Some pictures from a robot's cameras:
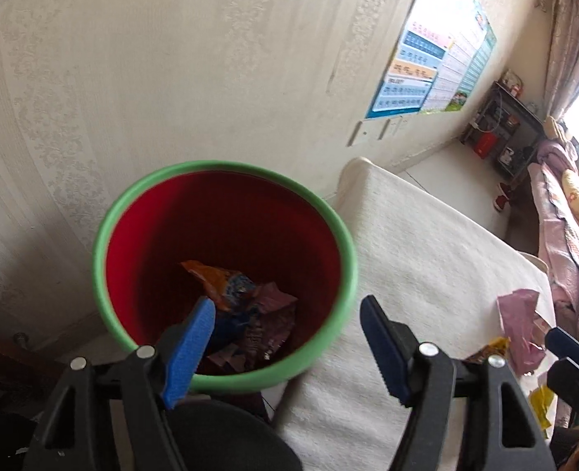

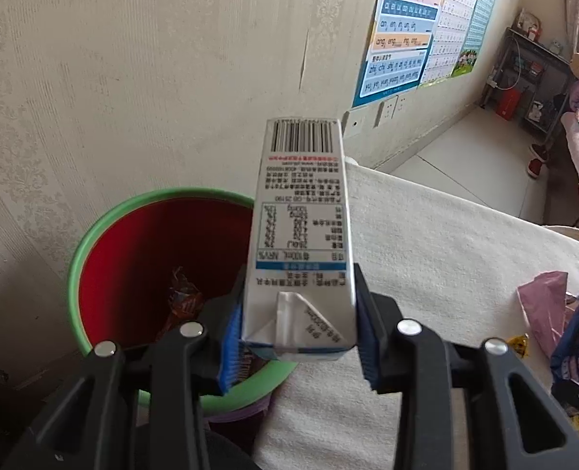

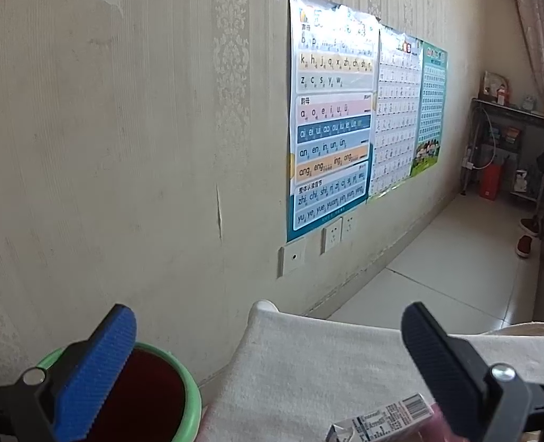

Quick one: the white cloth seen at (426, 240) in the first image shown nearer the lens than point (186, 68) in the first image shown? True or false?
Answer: False
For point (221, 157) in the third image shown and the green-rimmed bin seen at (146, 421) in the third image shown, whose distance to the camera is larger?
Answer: Point (221, 157) in the third image shown is farther.
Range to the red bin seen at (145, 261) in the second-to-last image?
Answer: I'd estimate 35.3 centimetres.
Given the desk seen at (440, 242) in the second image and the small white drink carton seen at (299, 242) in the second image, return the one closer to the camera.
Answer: The small white drink carton, by the look of it.
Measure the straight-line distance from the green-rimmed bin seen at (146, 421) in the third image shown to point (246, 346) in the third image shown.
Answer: It comes to 22.5 centimetres.
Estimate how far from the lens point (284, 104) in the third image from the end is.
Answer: Estimated at 41.5 centimetres.
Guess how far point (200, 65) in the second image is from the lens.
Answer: Estimated at 33.8 centimetres.
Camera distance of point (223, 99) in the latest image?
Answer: Roughly 54.3 centimetres.
